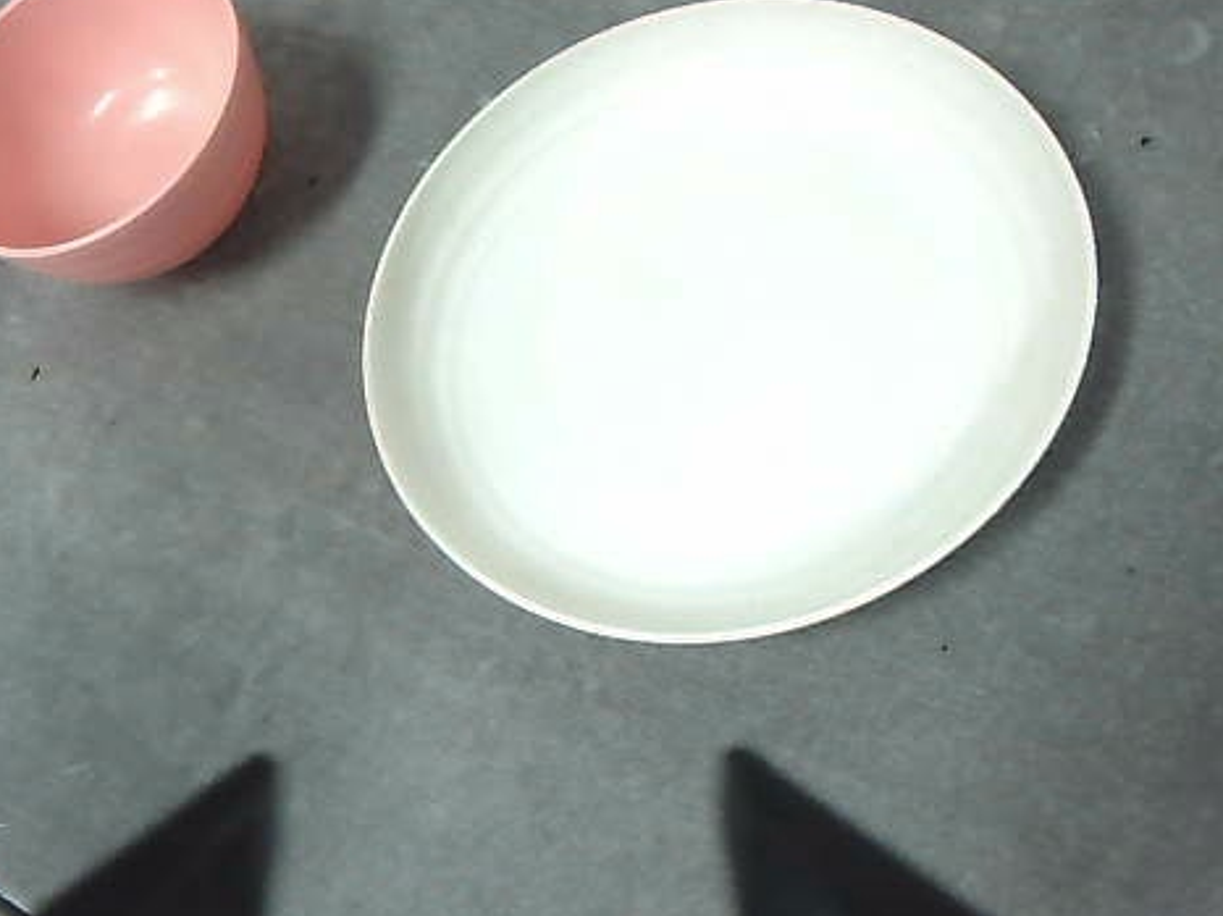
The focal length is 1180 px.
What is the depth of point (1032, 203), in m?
0.317
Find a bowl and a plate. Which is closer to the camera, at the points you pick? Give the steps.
Bowl: at (98, 116), depth ≈ 44.7 cm
Plate: at (730, 313), depth ≈ 34.9 cm
Comparison: 34.9 < 44.7
Answer: plate
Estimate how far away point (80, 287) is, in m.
0.443
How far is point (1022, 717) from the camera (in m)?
0.291
